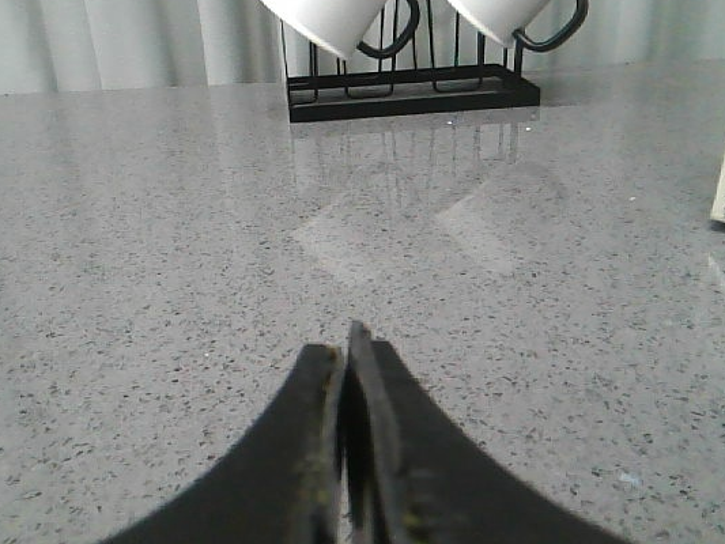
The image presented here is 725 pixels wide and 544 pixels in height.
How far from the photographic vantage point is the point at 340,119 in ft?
1.895

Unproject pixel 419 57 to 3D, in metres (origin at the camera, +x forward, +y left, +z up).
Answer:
(0.702, -0.061, 0.228)

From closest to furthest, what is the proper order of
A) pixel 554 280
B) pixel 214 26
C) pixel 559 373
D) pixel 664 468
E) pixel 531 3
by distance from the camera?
pixel 664 468 < pixel 559 373 < pixel 554 280 < pixel 531 3 < pixel 214 26

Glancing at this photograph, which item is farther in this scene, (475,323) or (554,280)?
(554,280)

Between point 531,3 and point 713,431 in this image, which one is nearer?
point 713,431

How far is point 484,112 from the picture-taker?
0.580 meters

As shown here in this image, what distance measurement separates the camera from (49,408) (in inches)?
9.59

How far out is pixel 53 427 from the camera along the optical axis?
235 millimetres

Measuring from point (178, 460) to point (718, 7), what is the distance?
2.528ft

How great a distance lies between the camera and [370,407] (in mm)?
94

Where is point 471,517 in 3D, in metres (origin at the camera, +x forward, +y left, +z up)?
(0.068, -0.011, -0.024)

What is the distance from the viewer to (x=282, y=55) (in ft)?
2.418

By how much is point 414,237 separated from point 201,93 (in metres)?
0.429

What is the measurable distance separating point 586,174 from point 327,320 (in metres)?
0.235

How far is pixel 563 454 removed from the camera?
0.216 m

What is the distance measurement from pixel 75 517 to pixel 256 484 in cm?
15.4

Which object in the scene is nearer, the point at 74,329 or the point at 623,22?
the point at 74,329

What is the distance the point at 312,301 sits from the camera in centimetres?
30.5

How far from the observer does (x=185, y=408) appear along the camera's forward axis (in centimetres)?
24.1

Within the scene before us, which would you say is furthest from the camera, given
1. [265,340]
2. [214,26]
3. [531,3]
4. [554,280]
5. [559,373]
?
[214,26]

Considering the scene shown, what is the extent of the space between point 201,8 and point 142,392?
0.558 metres

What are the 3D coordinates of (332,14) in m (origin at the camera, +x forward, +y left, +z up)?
(0.504, 0.023, 0.198)

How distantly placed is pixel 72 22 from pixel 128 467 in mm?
628
